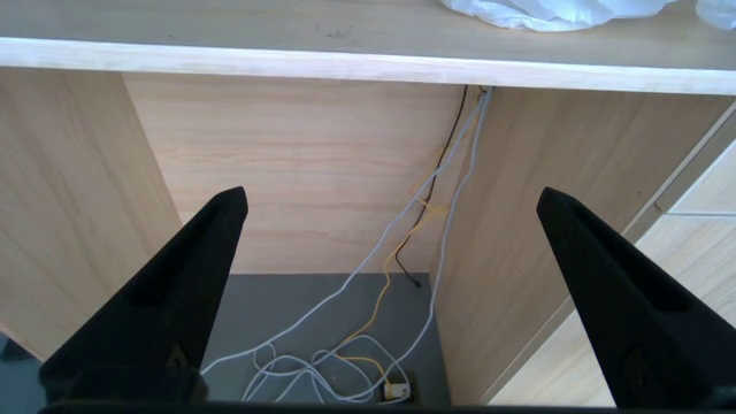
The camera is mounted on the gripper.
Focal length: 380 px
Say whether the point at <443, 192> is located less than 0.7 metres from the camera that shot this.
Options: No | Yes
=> No
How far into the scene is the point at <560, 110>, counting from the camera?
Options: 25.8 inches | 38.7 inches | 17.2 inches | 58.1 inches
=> 25.8 inches
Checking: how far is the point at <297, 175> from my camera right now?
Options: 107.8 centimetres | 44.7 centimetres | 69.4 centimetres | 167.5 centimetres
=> 107.8 centimetres
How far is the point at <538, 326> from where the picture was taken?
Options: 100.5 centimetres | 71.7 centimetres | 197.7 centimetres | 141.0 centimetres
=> 71.7 centimetres
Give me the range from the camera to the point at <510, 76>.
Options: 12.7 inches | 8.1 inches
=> 12.7 inches
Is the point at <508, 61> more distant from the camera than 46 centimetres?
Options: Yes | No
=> No
